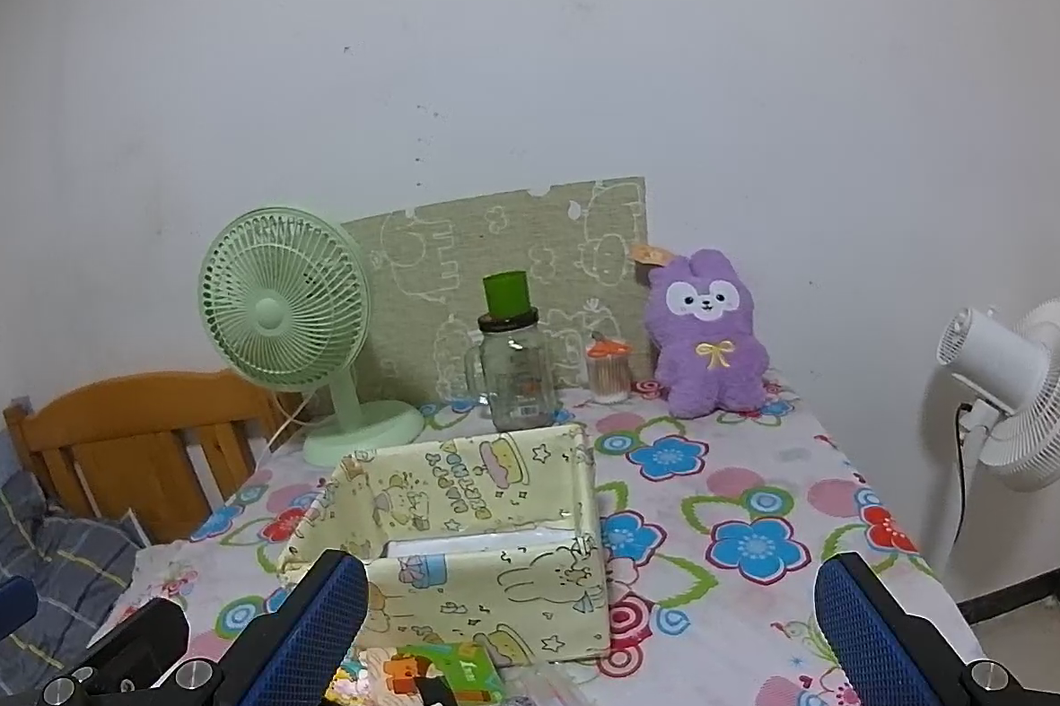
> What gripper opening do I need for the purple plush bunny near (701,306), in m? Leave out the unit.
0.120
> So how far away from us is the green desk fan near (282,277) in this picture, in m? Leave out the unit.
0.505
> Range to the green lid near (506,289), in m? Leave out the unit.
0.609
